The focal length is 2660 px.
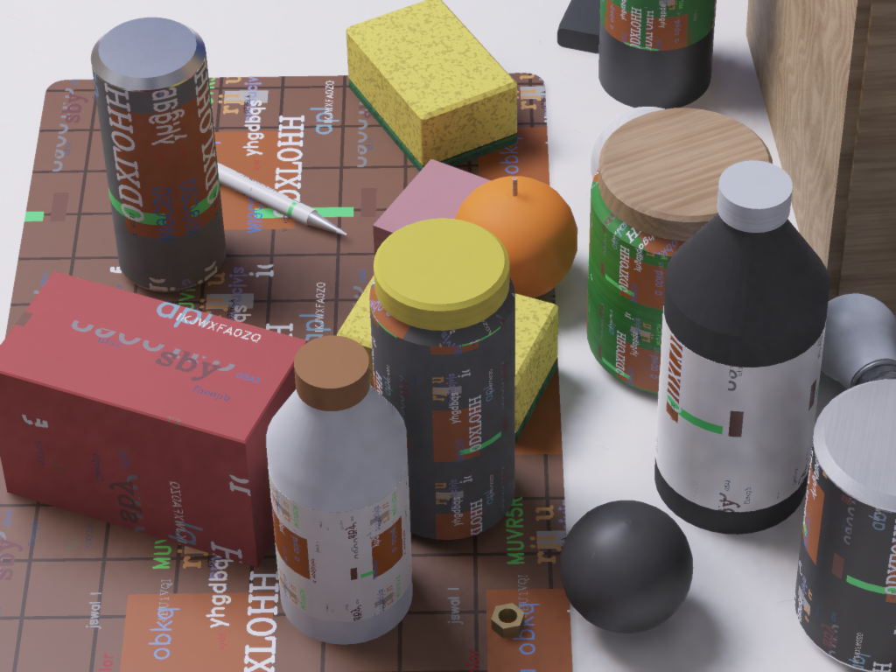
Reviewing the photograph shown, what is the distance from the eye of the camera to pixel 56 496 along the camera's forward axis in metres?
1.195

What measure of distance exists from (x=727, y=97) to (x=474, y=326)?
0.359m

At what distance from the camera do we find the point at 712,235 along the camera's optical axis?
3.613 ft

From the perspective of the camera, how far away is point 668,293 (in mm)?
1118

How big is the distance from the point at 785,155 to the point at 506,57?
171 mm

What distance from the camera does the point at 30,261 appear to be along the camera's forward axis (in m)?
1.319

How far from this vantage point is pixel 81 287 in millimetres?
1186

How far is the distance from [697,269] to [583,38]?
0.348 meters

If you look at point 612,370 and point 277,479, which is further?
point 612,370

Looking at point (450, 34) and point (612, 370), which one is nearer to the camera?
point (612, 370)

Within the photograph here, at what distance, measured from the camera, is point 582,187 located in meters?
1.353

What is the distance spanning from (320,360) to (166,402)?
0.100m

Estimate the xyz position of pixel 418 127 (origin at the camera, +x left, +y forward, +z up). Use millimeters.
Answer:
(15, 1339, 105)

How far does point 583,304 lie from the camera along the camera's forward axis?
1292 millimetres

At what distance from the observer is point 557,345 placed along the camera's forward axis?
124.9 centimetres

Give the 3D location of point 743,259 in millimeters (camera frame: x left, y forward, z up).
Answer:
(-121, 1092, 31)

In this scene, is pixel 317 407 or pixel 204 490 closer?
pixel 317 407
